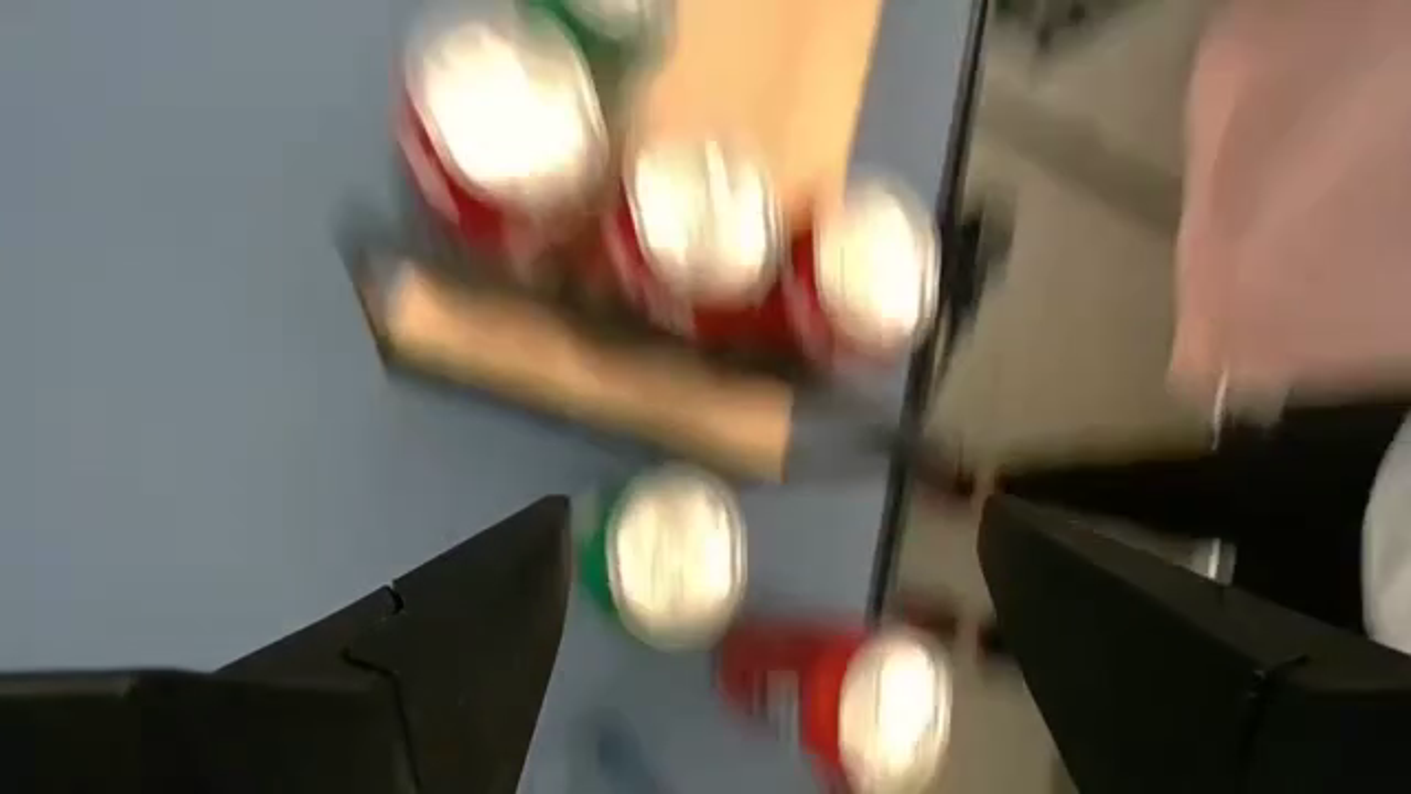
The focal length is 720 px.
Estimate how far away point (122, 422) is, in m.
0.29
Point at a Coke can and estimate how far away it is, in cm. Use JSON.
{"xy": [693, 221], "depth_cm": 22.6}
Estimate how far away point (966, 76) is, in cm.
51.1
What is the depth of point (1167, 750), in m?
0.07
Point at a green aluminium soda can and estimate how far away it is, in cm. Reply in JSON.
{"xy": [658, 526], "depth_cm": 25.6}
